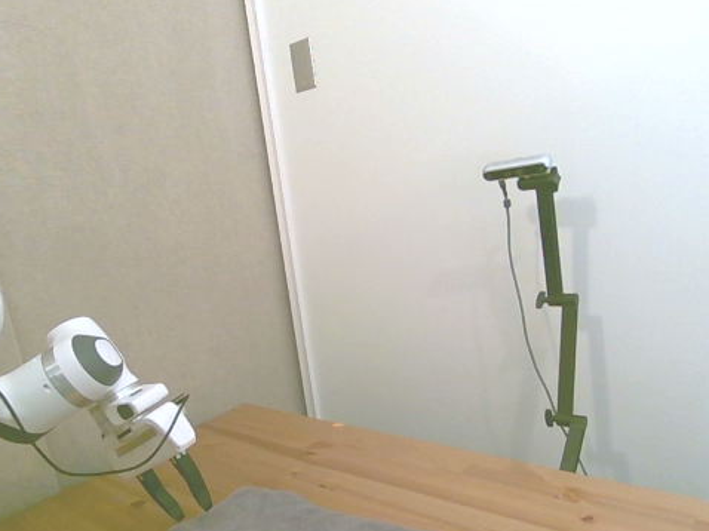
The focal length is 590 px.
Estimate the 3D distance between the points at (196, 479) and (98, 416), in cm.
17.4
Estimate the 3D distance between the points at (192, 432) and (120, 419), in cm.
10.6
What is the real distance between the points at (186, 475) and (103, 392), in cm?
17.6
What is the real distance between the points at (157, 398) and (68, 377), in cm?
13.1
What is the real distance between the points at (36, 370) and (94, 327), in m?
0.129
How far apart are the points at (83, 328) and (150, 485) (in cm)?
27.2
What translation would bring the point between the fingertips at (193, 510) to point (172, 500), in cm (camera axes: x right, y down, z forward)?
-4.0, -0.9, 2.7
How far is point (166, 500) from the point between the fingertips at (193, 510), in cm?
5.3
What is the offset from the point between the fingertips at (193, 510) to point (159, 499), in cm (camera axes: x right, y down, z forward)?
-5.9, -1.4, 1.8
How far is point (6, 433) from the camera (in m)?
0.777
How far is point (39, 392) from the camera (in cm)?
77.5
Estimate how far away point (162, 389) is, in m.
0.876
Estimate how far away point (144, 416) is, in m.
0.847
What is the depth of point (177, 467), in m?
0.883
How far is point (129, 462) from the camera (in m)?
0.934
